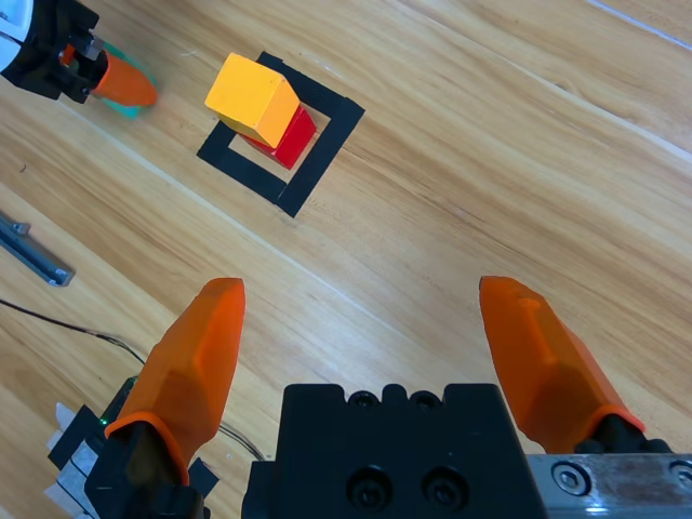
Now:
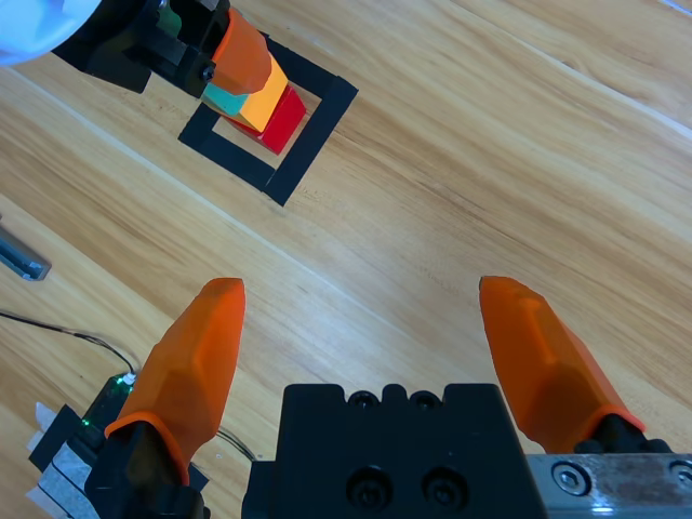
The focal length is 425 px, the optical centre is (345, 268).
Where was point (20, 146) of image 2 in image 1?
[50, 161]
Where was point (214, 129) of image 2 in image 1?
[230, 145]
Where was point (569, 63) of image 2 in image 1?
[562, 85]
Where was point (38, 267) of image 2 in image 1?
[63, 274]
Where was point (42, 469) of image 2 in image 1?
[61, 467]
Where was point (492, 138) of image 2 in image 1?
[490, 155]
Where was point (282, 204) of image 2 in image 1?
[293, 216]
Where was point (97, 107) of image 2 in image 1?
[122, 126]
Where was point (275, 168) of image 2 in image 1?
[286, 182]
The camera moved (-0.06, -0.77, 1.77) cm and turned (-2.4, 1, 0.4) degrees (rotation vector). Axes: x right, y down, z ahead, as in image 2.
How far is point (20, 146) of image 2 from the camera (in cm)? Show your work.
Match in image 1: (50, 161)
Lens distortion: small
Without the rotation = (50, 161) rotated by (2.4, -1, -0.4) degrees = (35, 143)
Shift in x = 35 - 20 = 15 px
Pixels from centre = 35 - 345 = -310 px
Depth = (focal length * move right - pixels from centre * move ahead) / shift = (425 * (-0.06) - (-310) * 1.77) / 15 = (-25.5 - (-548.7)) / 15 = 523.2 / 15 = 34.9 cm
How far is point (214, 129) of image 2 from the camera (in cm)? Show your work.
Match in image 1: (230, 145)
Lens distortion: small
Without the rotation = (230, 145) rotated by (2.4, -1, -0.4) degrees = (219, 126)
Shift in x = 219 - 214 = 5 px, too small to triangulate
Depth ~ 32.5 cm
